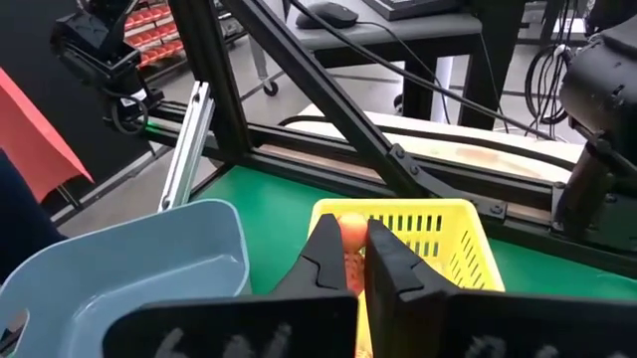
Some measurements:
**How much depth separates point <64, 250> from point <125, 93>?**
23.5 cm

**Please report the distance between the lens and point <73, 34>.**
41.0 cm

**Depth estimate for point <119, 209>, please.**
159.0 cm

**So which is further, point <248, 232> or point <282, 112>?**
Point <282, 112>

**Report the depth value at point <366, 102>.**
213.1 cm

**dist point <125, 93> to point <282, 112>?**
169.2 cm

